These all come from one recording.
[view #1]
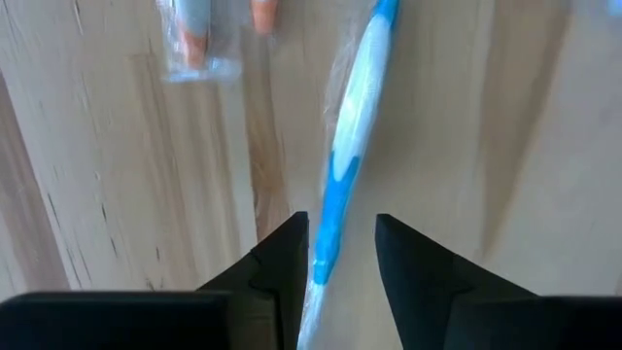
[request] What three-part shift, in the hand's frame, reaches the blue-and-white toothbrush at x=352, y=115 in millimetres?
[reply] 5 millimetres right / 36 millimetres up / 25 millimetres forward
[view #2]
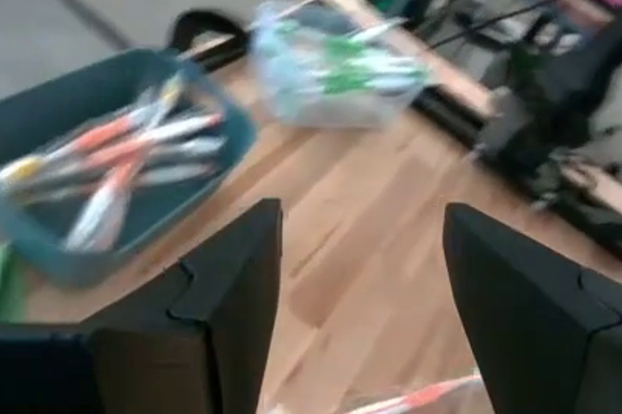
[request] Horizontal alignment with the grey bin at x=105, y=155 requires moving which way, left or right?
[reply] left
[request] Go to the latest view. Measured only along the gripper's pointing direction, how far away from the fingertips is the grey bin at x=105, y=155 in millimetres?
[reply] 270 millimetres
